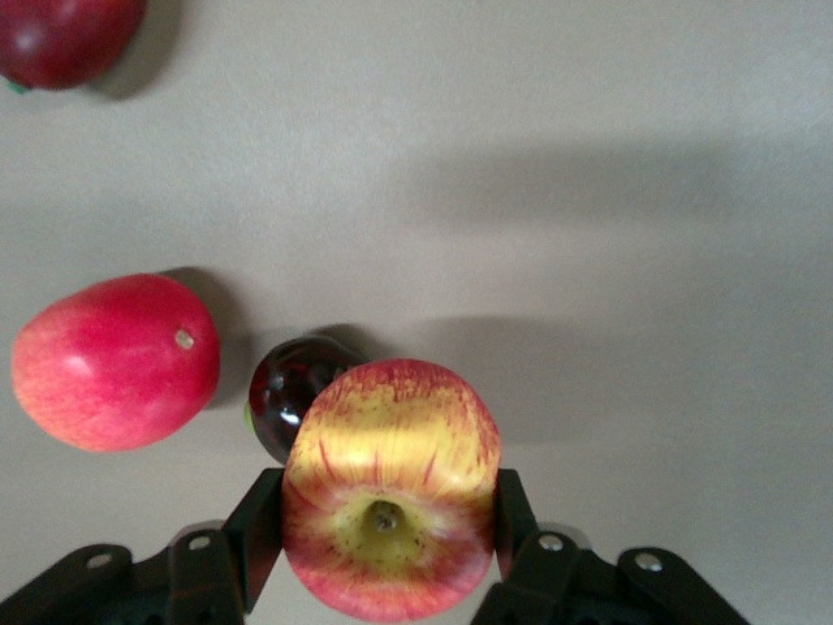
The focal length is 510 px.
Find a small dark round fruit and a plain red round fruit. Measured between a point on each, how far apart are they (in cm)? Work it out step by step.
Small dark round fruit: pixel (297, 395), depth ≈ 20.4 cm
Plain red round fruit: pixel (115, 360), depth ≈ 19.1 cm
Difference across the image ≈ 6.8 cm
Depth difference = 20.4 - 19.1 = 1.3 cm
Straight-line distance = √(difference across the image² + depth difference²) = √(6.8² + 1.3²) = 6.9 cm
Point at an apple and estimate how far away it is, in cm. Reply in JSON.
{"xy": [389, 487], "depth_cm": 12.9}
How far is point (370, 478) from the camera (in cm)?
12.9
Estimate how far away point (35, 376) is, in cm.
19.1
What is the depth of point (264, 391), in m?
0.21
